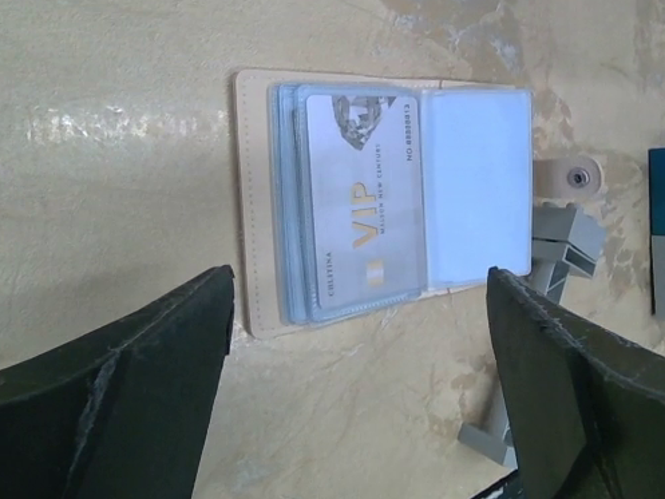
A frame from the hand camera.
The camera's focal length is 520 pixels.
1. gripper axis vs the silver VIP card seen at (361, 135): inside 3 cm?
yes
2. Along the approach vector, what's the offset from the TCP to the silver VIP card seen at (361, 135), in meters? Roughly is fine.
approx. 0.08 m
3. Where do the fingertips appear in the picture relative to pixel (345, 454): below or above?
above
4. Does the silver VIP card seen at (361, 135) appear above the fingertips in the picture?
yes
